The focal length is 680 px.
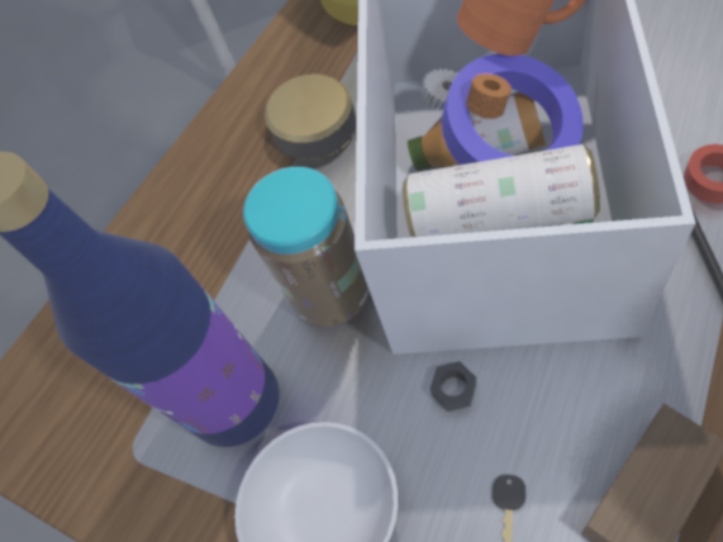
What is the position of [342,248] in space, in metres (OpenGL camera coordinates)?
(-0.013, 0.016, -0.494)

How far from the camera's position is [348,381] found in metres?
0.55

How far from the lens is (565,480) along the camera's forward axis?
1.590ft

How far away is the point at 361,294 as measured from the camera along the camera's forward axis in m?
0.56

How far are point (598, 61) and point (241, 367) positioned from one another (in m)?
0.40

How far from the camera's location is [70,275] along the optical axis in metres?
0.34

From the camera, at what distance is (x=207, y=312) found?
42.2 cm

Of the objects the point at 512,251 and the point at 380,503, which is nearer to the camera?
the point at 512,251

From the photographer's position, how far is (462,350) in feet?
1.79

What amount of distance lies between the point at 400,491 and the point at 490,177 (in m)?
0.24

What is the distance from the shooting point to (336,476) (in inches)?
20.21

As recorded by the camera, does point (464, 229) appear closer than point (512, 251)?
No

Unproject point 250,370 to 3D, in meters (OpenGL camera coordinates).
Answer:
(-0.078, -0.070, -0.492)

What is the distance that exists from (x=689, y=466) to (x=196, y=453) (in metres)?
0.36

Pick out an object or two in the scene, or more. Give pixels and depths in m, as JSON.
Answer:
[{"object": "can", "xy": [504, 194], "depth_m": 0.454}, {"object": "bowl", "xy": [317, 499], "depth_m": 0.508}, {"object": "jar", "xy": [307, 245], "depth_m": 0.466}]

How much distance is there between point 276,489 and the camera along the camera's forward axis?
0.51 metres

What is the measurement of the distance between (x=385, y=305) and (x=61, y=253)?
0.21 metres
